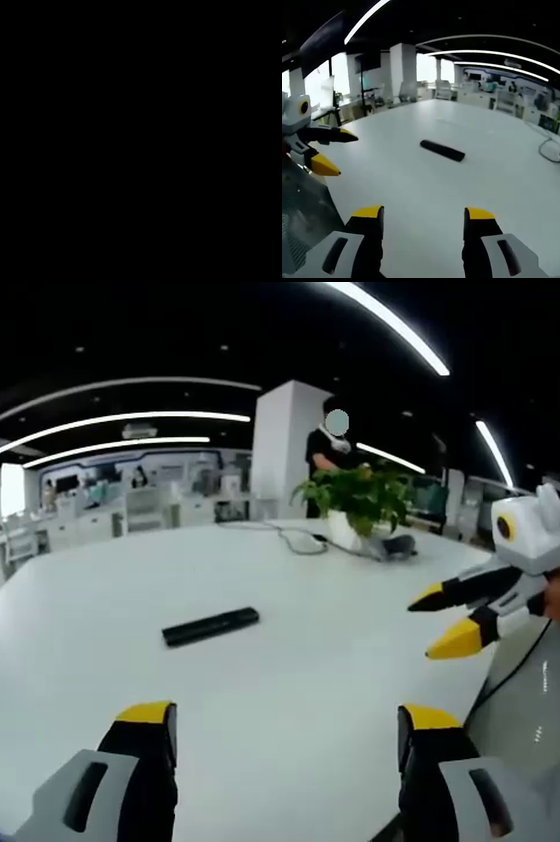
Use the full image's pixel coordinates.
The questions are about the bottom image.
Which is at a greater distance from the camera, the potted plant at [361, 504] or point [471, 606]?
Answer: The potted plant at [361, 504]
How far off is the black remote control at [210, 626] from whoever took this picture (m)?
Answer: 0.34 m
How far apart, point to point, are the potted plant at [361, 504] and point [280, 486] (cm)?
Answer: 271 cm
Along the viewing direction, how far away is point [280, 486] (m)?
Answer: 3.27 m
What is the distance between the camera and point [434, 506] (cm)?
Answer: 167 cm
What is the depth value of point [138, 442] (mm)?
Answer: 3782 mm
